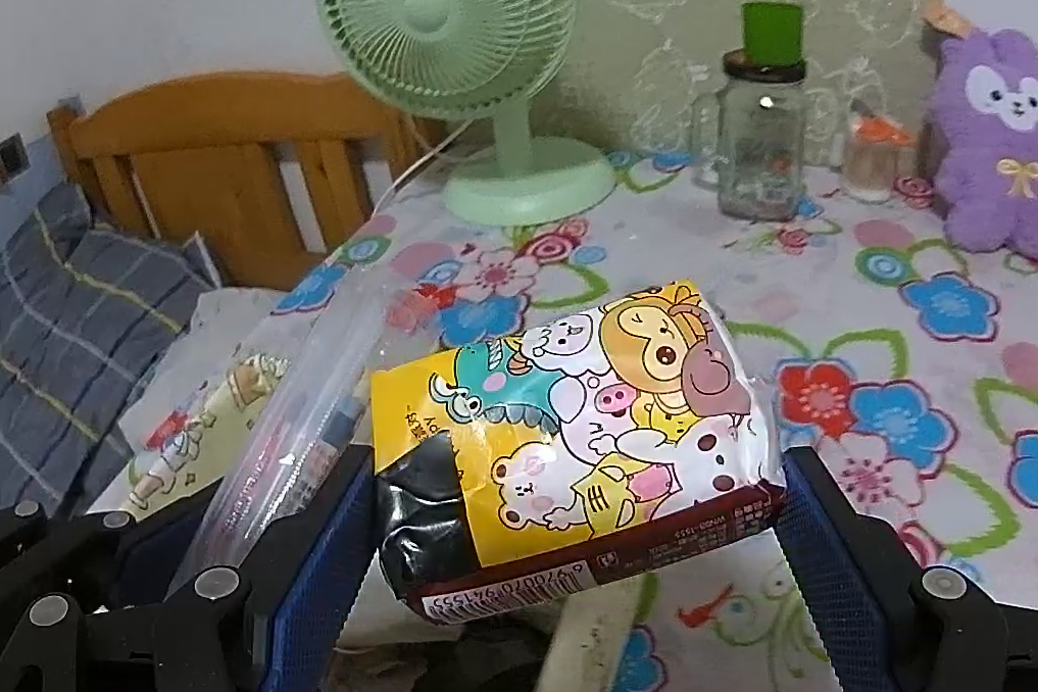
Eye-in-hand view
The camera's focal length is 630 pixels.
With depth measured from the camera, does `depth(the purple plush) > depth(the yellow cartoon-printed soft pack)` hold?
yes
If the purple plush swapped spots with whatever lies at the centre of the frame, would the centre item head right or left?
right
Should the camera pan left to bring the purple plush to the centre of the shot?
no
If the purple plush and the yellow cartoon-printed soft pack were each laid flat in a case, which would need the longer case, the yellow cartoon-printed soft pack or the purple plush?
the purple plush
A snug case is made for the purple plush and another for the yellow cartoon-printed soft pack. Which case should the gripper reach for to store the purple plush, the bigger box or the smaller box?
the bigger box
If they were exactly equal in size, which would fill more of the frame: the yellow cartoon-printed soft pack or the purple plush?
the yellow cartoon-printed soft pack
